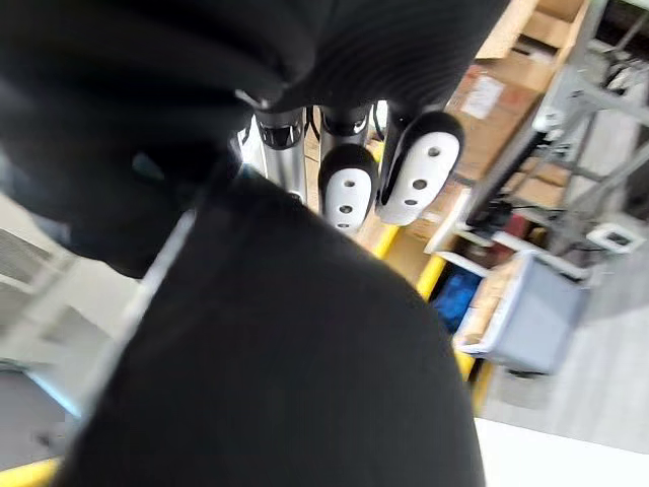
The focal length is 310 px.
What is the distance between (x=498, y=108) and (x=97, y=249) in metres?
1.36

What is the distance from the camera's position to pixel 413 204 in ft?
0.34

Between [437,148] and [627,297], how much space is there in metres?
1.50

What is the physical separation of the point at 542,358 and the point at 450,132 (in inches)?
62.70

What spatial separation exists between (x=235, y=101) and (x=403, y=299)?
54mm

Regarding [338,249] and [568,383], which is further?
[568,383]

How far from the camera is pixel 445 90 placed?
0.223 ft

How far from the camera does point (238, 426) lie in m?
0.05

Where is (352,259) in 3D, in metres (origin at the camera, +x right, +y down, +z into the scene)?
(0.009, 0.001, 0.070)

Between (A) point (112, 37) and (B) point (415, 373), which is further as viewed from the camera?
(B) point (415, 373)

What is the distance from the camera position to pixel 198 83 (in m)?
0.05

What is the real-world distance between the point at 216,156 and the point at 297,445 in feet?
0.18

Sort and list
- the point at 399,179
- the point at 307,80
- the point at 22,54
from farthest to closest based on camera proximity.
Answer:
1. the point at 399,179
2. the point at 307,80
3. the point at 22,54

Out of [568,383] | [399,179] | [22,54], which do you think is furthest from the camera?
[568,383]

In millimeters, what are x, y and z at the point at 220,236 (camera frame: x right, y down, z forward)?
(-19, -4, 62)

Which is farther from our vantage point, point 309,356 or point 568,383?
point 568,383

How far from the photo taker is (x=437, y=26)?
2.02 inches

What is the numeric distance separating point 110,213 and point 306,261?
4.1 centimetres

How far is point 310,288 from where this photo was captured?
63mm

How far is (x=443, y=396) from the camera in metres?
0.06

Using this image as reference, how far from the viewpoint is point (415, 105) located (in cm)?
7.0

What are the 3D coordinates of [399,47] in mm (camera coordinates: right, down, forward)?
(15, -37, 54)

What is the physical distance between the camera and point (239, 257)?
62 millimetres
